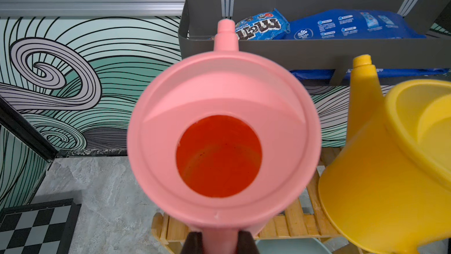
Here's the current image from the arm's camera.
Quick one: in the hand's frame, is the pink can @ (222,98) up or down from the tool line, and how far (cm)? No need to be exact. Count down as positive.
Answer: -6
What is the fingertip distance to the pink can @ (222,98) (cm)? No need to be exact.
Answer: 7
